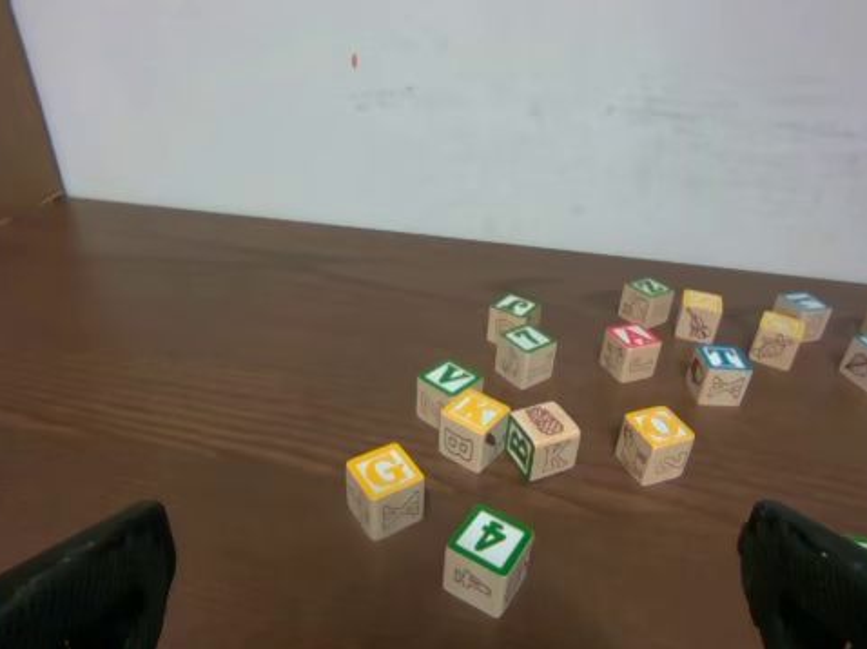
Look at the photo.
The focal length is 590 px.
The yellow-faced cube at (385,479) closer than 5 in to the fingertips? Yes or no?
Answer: no
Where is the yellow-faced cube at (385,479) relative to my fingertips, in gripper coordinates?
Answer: left: 1.3 in, down: 4.8 in, forward: 6.1 in
